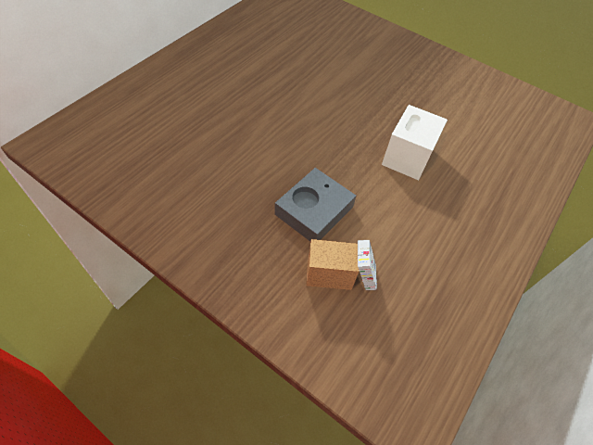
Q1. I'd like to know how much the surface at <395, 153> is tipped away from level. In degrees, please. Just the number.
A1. 90

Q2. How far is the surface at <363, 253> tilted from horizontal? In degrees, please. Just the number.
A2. 19

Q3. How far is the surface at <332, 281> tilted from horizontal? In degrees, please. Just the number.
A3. 90

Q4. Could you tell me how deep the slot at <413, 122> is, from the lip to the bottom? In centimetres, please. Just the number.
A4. 0.8

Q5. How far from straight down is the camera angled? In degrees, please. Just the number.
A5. 34

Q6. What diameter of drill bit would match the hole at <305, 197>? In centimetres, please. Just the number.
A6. 4.4

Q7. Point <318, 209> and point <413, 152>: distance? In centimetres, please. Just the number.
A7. 19.6

